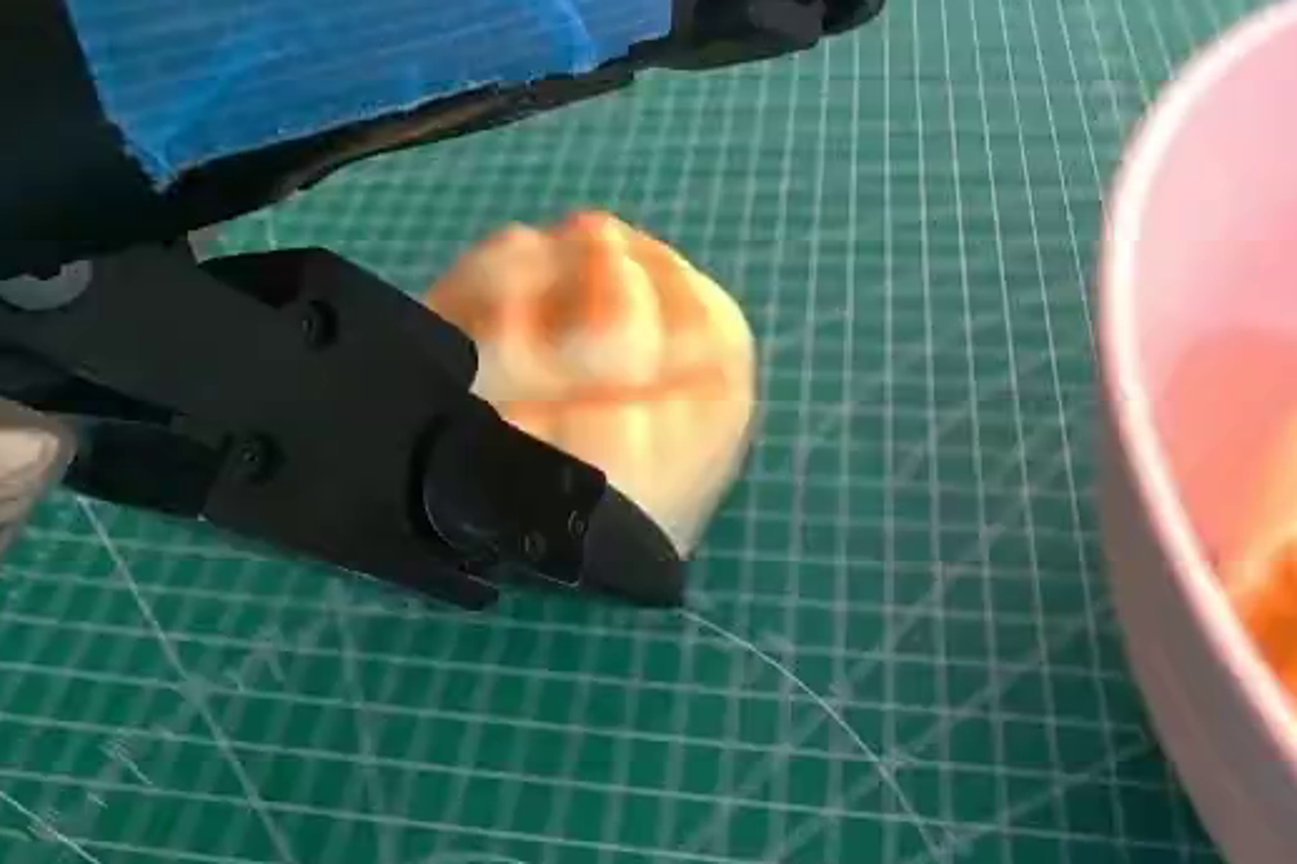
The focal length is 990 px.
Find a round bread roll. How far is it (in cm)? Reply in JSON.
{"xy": [599, 359], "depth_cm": 17.4}
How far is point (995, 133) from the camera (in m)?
0.272
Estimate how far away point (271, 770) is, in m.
0.171
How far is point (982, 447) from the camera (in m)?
0.204
